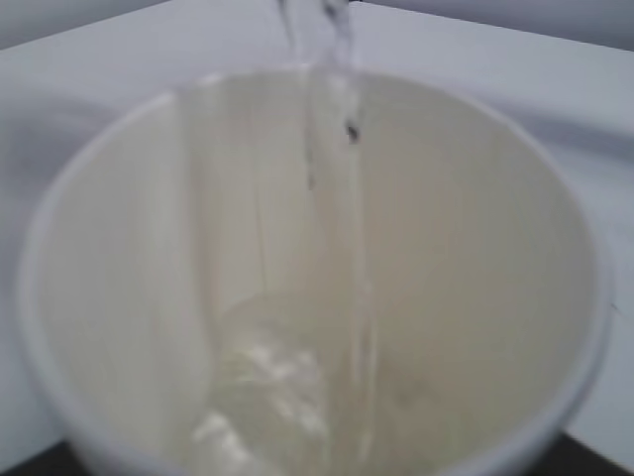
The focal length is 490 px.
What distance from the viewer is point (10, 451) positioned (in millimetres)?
137

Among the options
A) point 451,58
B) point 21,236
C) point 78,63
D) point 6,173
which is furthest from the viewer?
point 451,58

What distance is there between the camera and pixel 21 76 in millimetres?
360

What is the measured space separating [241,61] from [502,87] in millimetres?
218

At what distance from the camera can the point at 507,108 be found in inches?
14.39

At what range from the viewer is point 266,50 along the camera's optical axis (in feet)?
1.461

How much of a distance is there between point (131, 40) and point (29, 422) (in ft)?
1.252

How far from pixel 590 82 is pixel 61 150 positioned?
1.358ft

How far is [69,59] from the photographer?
39.4cm

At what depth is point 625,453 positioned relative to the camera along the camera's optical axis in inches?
5.79

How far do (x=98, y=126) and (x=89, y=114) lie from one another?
0.019 m

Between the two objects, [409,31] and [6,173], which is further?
[409,31]

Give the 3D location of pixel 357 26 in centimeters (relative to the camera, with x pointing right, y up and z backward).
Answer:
(4.3, 21.2, -53.2)

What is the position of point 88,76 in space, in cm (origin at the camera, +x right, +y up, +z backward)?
(-17.1, 10.8, -36.7)

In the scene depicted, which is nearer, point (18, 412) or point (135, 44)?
point (18, 412)

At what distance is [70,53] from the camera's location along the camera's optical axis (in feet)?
1.336

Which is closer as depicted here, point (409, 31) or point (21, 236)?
point (21, 236)

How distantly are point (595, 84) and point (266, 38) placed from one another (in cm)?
29.9

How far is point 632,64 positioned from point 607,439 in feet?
1.466

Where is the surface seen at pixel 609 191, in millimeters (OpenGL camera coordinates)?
(162, 17, -273)

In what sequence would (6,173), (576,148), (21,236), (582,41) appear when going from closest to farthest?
(21,236), (6,173), (576,148), (582,41)

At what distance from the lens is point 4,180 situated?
0.248 m

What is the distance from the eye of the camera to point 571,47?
0.515m
